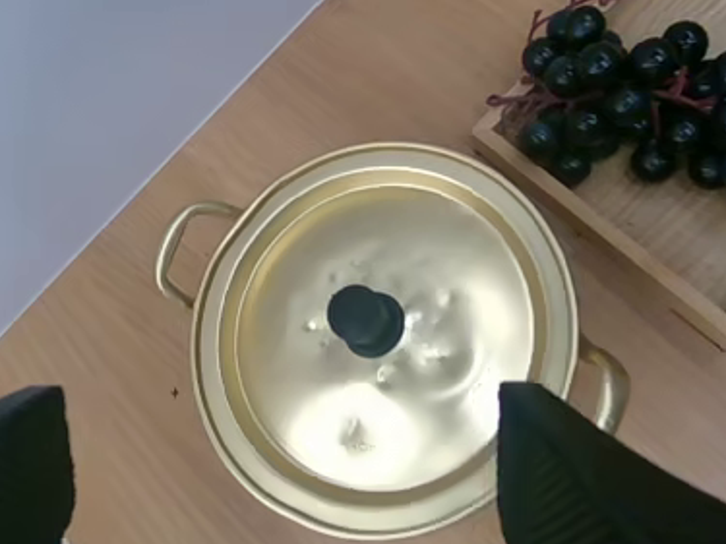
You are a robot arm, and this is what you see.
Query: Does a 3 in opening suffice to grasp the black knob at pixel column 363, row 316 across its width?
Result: yes
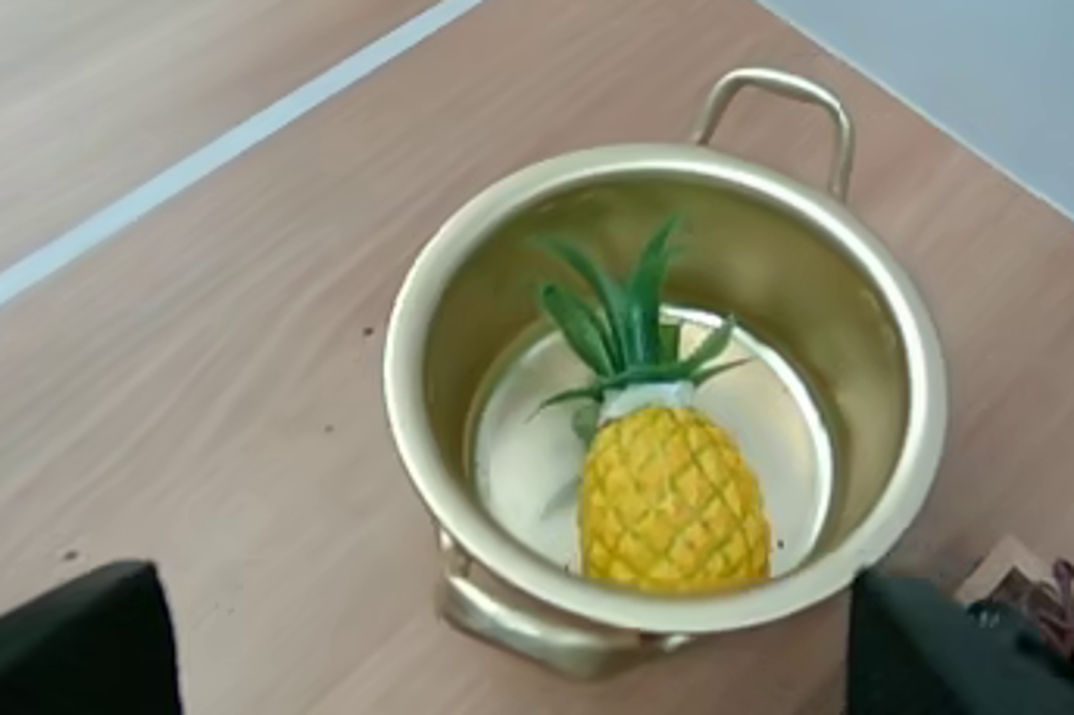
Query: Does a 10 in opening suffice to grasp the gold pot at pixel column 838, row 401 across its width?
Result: yes
